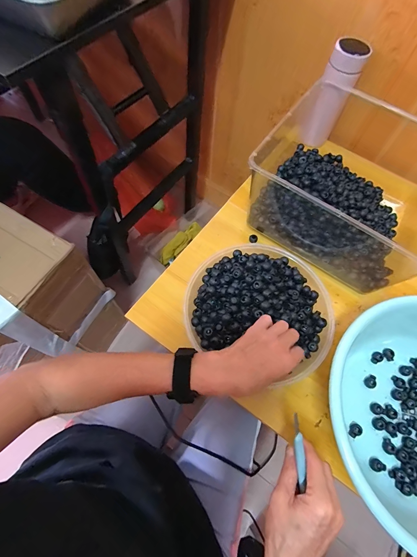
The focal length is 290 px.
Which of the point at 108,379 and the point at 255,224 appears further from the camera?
the point at 255,224

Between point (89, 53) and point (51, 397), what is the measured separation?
939 mm

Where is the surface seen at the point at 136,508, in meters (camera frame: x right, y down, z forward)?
(-0.082, 0.259, 0.325)

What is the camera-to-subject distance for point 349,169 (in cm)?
61.1

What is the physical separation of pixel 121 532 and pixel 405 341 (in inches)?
18.05

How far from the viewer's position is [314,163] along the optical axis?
1.926 feet

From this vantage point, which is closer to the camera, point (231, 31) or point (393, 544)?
point (231, 31)

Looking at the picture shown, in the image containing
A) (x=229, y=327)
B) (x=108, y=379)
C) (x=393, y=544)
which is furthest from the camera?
(x=393, y=544)

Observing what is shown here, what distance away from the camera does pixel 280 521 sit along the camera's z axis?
0.287 m

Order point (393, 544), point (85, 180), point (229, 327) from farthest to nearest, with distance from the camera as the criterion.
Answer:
point (393, 544), point (85, 180), point (229, 327)

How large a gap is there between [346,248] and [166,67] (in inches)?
29.68

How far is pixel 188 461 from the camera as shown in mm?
470

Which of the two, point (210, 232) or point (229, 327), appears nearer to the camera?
point (229, 327)

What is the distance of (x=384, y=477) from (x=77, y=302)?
62.3 cm

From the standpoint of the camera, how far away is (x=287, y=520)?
0.935 feet

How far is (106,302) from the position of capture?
756 mm

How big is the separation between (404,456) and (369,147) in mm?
602

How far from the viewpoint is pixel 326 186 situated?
545mm

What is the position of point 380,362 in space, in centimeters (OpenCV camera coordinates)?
(27.0, 13.1, 45.2)

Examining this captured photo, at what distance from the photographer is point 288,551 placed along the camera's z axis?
0.274m

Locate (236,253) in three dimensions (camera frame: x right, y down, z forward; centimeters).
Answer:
(4.7, -4.2, 48.0)

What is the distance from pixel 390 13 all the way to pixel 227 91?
375mm

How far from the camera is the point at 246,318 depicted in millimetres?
430
